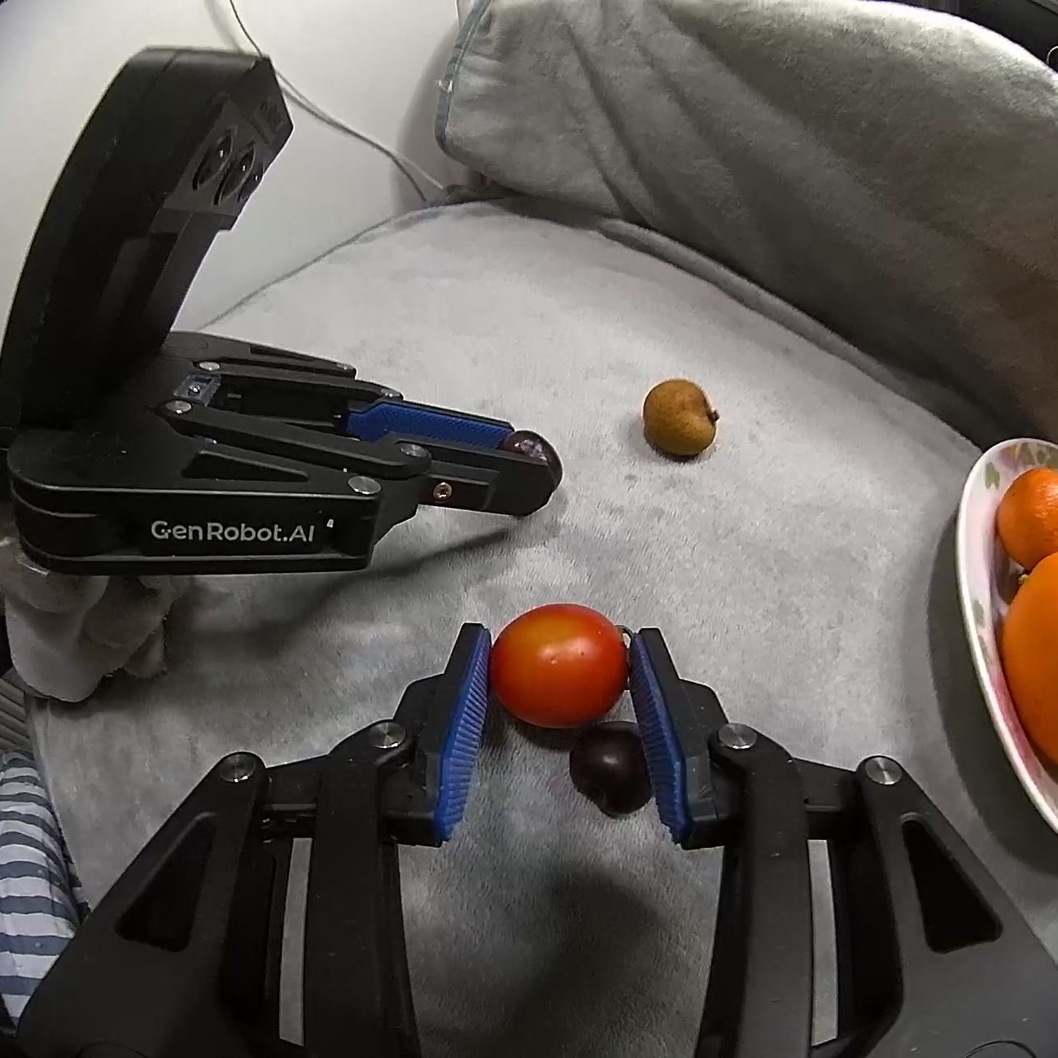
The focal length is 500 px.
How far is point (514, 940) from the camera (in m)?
0.09
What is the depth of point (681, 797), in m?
0.07
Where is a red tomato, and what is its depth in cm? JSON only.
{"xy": [557, 666], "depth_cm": 10.8}
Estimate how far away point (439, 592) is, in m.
0.16
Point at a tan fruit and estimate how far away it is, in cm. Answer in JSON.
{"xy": [679, 420], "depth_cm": 17.4}
